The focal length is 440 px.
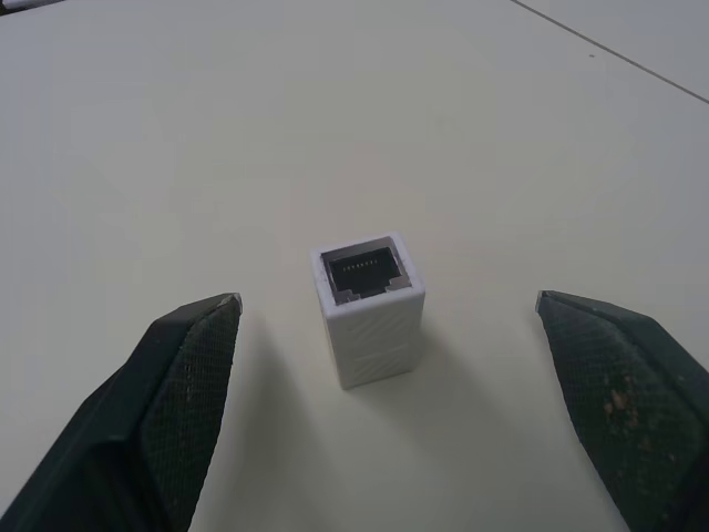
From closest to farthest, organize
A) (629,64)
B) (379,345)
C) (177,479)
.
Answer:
(177,479) → (379,345) → (629,64)

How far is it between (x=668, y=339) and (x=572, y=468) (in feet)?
0.116

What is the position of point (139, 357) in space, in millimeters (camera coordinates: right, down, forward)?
(-33, 14, 66)

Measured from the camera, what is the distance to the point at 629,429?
0.067 meters

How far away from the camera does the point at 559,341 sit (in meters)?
0.089

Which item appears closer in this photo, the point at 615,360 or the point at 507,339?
the point at 615,360

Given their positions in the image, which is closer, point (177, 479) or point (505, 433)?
point (177, 479)

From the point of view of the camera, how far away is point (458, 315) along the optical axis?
11.0cm

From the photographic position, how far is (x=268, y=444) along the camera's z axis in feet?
0.308

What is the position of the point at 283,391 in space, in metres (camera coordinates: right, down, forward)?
(-0.017, 0.029, 0.102)

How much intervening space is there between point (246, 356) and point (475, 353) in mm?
55

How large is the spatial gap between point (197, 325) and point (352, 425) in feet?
0.138

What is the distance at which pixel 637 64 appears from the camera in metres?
0.195

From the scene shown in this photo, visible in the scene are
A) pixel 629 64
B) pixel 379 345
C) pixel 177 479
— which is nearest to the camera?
pixel 177 479

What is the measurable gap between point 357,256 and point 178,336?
37 mm

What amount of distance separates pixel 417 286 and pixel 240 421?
51 millimetres

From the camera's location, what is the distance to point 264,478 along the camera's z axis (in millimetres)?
89

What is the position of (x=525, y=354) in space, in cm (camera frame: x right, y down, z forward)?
(4.0, 2.0, 10.3)

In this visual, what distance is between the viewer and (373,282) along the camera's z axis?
0.288 feet

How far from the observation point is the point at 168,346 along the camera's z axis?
0.223 feet

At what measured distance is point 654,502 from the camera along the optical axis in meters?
0.062

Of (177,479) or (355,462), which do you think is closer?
(177,479)

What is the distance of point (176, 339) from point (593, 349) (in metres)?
0.071
